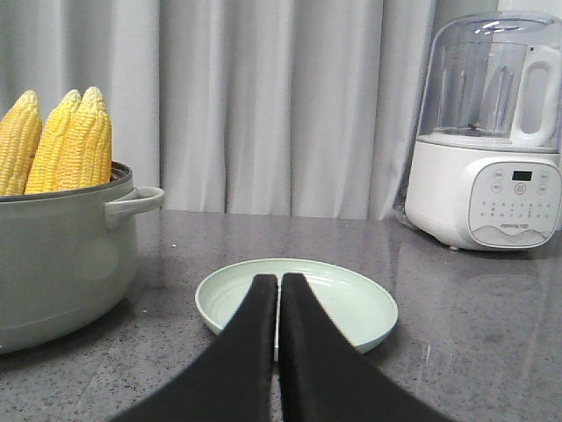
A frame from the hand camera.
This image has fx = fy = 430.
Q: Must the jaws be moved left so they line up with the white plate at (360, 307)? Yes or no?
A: no
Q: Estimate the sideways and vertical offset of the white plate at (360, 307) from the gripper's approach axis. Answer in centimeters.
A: 8.5 cm right and 19.7 cm down
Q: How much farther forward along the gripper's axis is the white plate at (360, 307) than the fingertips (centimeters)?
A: around 27.6 cm
